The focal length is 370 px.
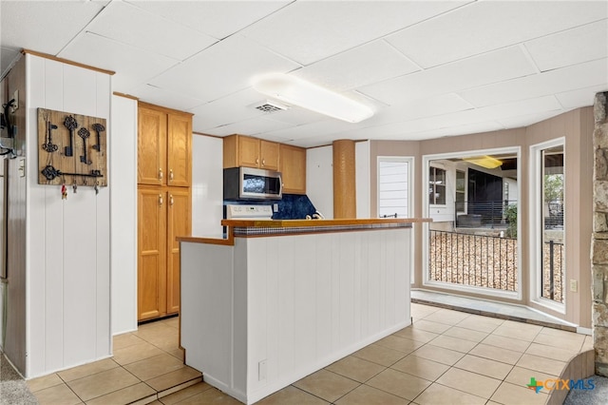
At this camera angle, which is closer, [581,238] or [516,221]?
[581,238]

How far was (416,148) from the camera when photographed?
5.58 m

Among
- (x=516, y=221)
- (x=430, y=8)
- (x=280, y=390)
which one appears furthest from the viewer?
(x=516, y=221)

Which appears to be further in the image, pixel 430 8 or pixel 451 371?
pixel 451 371

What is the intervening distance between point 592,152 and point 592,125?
0.26m

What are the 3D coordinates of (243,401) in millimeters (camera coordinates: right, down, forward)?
(-383, 1263, 2357)

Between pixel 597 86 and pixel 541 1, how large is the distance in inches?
69.1

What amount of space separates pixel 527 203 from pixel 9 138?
17.6ft

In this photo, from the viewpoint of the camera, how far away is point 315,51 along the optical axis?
2.51 metres

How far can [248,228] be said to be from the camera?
238 centimetres

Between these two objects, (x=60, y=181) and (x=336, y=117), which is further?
(x=336, y=117)

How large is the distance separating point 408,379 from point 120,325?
2625mm

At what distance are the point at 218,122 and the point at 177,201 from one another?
1065mm

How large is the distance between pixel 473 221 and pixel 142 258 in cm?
438

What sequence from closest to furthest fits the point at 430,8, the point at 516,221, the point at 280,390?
1. the point at 430,8
2. the point at 280,390
3. the point at 516,221

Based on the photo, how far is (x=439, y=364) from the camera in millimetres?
2943

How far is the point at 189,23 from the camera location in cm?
216

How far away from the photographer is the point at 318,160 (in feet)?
19.6

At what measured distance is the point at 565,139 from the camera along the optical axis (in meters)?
3.95

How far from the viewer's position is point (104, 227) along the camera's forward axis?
2920 mm

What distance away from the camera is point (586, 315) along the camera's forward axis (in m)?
3.72

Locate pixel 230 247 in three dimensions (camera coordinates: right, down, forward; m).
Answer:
(-0.49, 0.30, 2.49)

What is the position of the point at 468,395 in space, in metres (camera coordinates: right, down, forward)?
(1.08, 1.27, 2.44)
